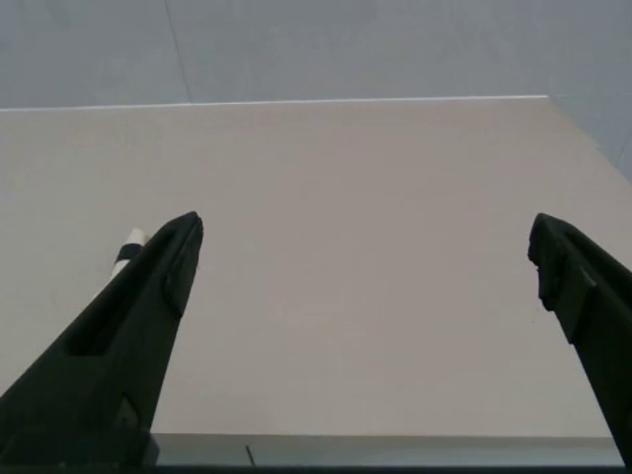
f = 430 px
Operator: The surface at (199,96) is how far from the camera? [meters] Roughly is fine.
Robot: 0.74m
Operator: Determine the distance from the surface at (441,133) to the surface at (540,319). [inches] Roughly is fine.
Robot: 13in
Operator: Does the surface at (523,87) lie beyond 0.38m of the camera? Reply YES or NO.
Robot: YES
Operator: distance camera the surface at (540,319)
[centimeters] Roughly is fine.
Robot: 36cm
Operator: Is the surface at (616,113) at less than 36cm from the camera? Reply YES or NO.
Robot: NO
